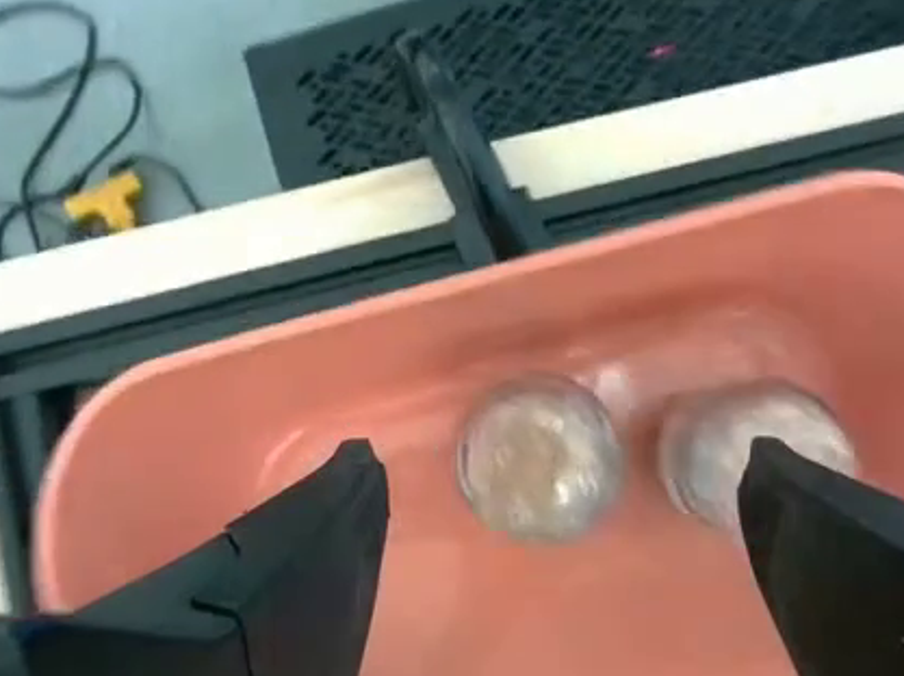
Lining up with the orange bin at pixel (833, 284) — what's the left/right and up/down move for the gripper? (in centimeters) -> right: 7.3, up: 1.3
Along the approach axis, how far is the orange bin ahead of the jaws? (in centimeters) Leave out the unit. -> 7.2
